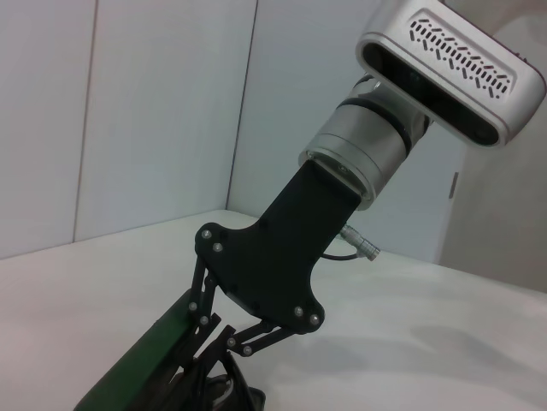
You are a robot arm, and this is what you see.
How much extra depth does the point at (x=513, y=181) have over the point at (x=379, y=321)?
[A] 110 mm
[B] 236 mm
[C] 504 mm
[D] 1078 mm
Answer: [D]
Estimate the distance from the camera to the point at (x=91, y=143).
[A] 612 mm
[B] 1082 mm
Answer: [A]
How far from the camera would you say the point at (x=479, y=307) is?
[A] 1457 mm
[B] 670 mm
[C] 3168 mm
[D] 6888 mm
Answer: [B]
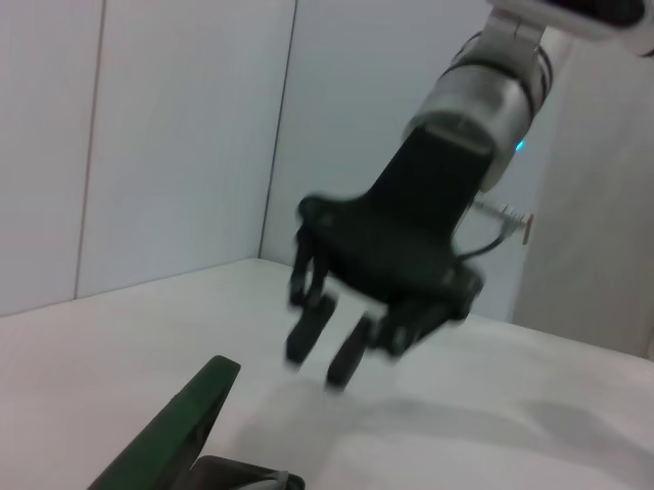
How much extra depth does the point at (x=348, y=192) have over the point at (x=212, y=151)?
[A] 125 mm
[B] 537 mm
[C] 61 mm
[D] 260 mm
Answer: [A]
Estimate the distance from the camera to the point at (x=515, y=443).
[A] 276 mm
[B] 878 mm
[C] 1566 mm
[D] 492 mm
Answer: [D]
How far from the camera would you say the point at (x=478, y=440) is?
[A] 1034 mm
[B] 2196 mm
[C] 487 mm
Answer: [C]
